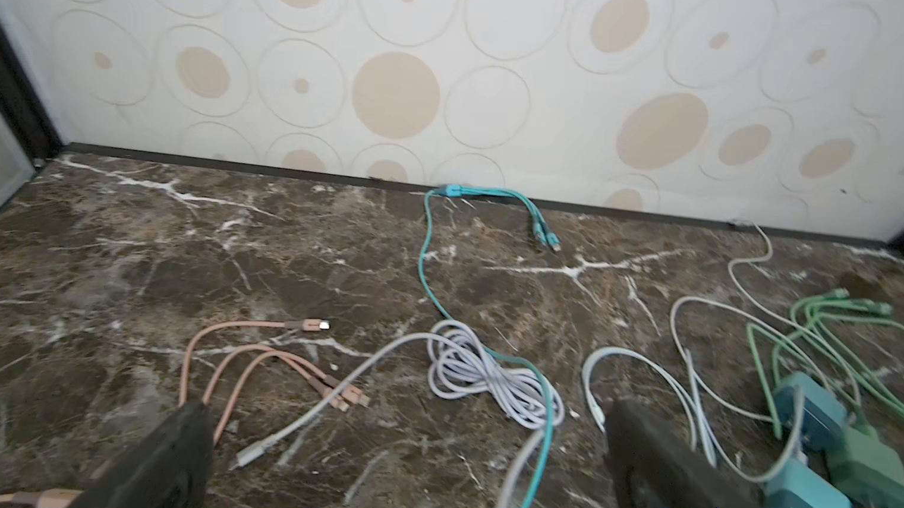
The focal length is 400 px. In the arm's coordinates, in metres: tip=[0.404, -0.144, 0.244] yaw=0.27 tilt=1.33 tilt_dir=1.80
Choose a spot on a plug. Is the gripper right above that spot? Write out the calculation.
Plug: at (806, 503)
Spot straight below the gripper: below the picture
Offset right in the picture ≈ 0.327 m
Offset up in the picture ≈ 0.042 m
Picture right, in the arm's axes = (cos(yaw), sin(yaw)) = (cos(0.27), sin(0.27)) = (0.964, 0.267)
Picture up, in the arm's axes = (-sin(yaw), cos(yaw)) = (-0.267, 0.964)
Move = offset right * picture right + offset up * picture up = 0.327 * (0.964, 0.267) + 0.042 * (-0.267, 0.964) = (0.304, 0.128) m
Target = tip + move = (0.404, -0.144) + (0.304, 0.128) = (0.708, -0.016) m
Length of the move = sqrt(0.304^2 + 0.128^2) = 0.330 m
Lined up (within 0.02 m)? 0.330 >= 0.02, so no
